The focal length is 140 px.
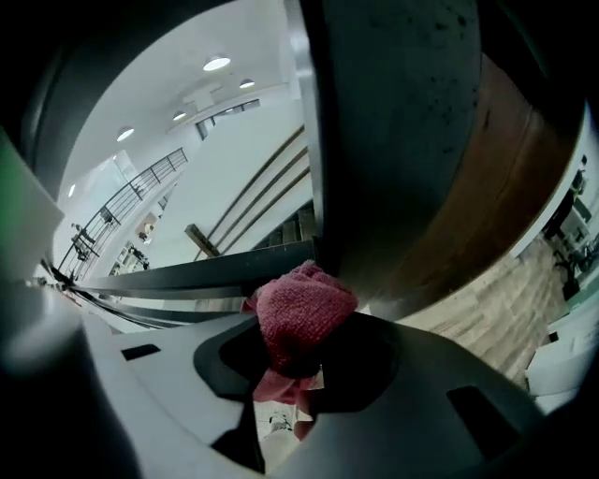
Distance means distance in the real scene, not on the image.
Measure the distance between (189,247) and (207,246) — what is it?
501mm

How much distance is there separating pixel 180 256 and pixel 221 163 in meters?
2.34

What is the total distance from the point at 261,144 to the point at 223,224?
49.93 inches

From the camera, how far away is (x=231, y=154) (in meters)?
1.31

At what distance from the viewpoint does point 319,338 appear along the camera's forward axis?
61 mm

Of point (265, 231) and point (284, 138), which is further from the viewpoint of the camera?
point (265, 231)

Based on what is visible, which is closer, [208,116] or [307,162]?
[307,162]

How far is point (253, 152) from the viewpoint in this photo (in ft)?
4.33

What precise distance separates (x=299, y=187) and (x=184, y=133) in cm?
836.0

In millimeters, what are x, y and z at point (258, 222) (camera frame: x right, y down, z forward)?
(-531, -214, 1970)

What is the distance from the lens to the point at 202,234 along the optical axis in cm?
210.2

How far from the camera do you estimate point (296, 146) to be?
1.30m

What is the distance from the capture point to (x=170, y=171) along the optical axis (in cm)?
511.7

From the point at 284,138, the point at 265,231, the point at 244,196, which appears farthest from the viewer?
the point at 265,231

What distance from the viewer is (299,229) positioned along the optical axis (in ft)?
5.75

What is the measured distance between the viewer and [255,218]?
1.92 metres

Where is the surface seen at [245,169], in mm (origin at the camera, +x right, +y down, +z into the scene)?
(-562, -752, 1445)

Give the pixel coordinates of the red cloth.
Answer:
(301, 315)
